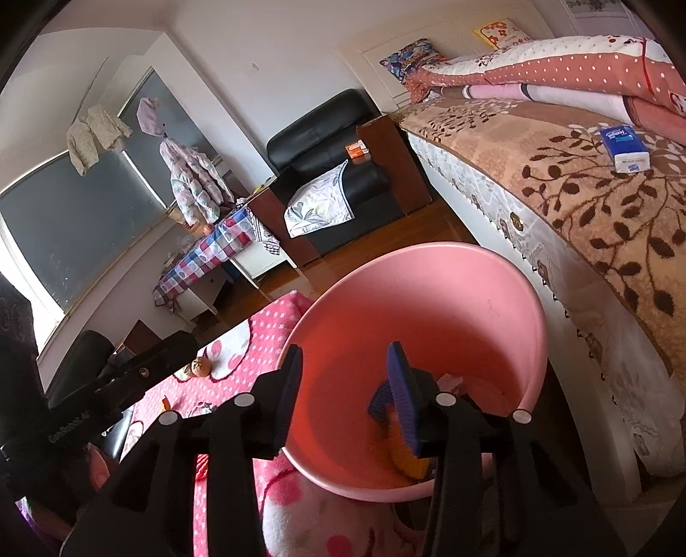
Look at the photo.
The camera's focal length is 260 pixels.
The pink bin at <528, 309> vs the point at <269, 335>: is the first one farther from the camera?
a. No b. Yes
a
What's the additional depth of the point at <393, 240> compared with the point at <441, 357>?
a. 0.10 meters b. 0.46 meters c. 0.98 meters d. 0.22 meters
c
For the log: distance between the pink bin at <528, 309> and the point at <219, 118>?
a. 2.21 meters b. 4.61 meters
a
